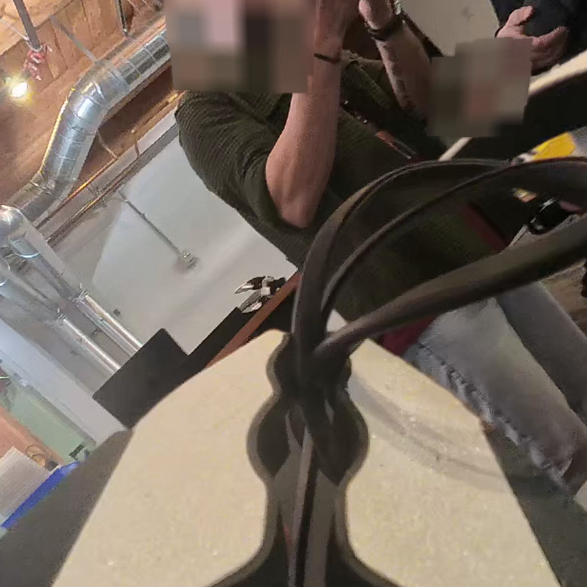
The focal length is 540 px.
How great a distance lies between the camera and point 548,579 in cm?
6.2

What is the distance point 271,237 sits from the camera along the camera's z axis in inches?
44.35

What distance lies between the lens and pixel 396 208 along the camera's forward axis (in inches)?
37.96

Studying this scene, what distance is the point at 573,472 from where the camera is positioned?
106.6cm

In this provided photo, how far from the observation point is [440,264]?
3.411 ft

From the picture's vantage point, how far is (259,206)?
1.042 metres

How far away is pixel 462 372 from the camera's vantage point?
106.9 cm
